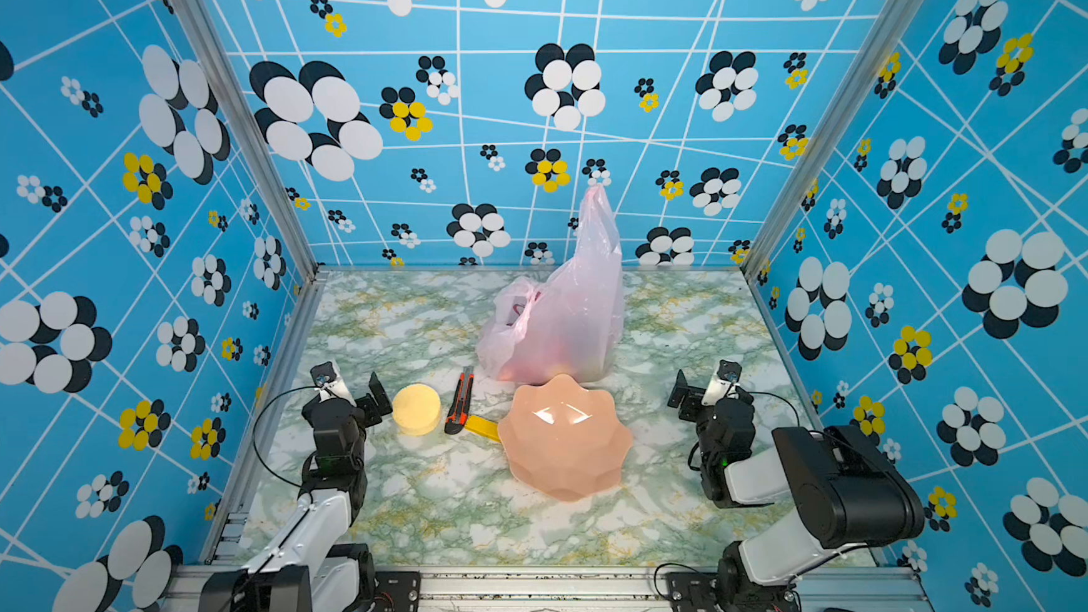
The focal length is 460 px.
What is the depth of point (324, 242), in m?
1.21
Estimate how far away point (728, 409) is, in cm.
72.9
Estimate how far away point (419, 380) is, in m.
1.02
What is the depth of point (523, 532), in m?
0.82
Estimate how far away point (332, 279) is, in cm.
121.3
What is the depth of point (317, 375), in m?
0.74
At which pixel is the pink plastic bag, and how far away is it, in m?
(563, 324), 0.901 m
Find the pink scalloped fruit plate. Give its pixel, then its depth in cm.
(562, 438), 92.7 cm
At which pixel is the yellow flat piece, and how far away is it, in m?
(479, 426), 0.938 m
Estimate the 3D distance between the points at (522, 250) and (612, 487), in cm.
65.5
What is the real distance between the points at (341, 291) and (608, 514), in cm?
81.6
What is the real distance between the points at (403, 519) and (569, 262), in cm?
56.0
